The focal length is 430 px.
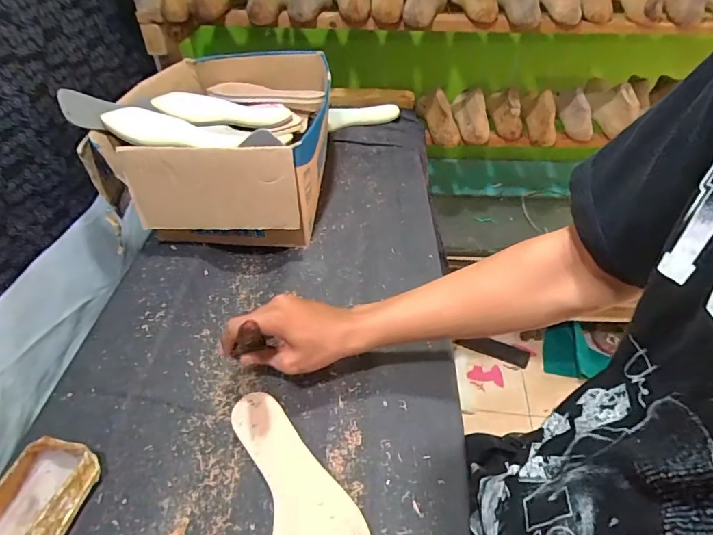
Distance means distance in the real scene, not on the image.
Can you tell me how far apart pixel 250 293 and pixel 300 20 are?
0.53 m

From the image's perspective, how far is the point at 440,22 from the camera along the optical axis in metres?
0.84

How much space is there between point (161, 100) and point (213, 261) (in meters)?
0.28

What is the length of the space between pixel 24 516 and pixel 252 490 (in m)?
0.21

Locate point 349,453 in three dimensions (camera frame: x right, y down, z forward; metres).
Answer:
(-0.007, 0.196, 0.453)

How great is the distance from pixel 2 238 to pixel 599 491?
82.5 cm

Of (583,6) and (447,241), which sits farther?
(447,241)

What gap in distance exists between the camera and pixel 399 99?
1.06 meters

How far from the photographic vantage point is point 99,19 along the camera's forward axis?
0.87m

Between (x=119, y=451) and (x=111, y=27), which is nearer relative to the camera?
(x=119, y=451)

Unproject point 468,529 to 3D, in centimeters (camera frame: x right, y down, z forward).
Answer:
(10.2, 24.0, 39.5)

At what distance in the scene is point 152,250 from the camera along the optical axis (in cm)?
68.4

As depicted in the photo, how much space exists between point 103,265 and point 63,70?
1.199 ft

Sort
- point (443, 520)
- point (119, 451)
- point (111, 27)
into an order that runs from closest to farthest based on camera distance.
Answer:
point (443, 520), point (119, 451), point (111, 27)

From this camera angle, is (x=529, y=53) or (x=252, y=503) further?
(x=529, y=53)

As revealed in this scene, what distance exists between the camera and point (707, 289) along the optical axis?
222mm

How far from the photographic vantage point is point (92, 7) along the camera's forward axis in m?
0.85

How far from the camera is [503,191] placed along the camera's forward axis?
49.81 inches

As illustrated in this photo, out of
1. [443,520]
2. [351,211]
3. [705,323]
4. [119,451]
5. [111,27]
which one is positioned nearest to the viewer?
[705,323]

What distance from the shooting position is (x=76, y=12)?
810 millimetres

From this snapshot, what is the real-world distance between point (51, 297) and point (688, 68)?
1469 millimetres

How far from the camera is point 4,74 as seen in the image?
64.8 cm

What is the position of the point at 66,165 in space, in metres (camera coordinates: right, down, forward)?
(-0.513, -0.179, 0.762)
